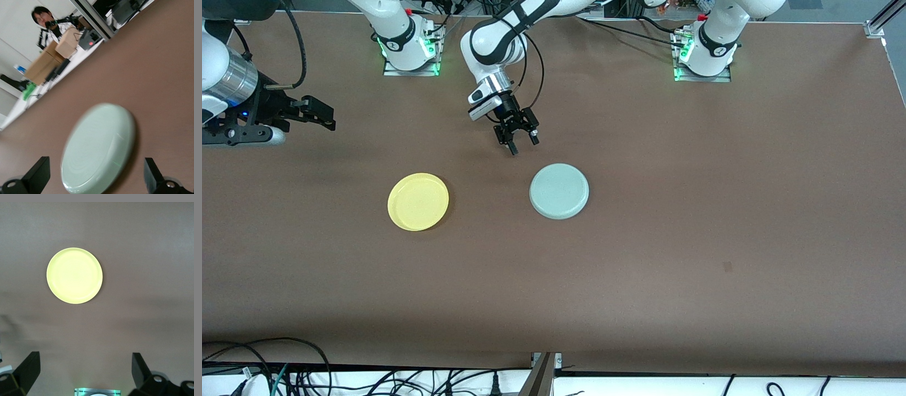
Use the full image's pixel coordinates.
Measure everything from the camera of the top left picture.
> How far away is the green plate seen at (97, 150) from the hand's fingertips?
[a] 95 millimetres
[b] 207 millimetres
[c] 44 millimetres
a
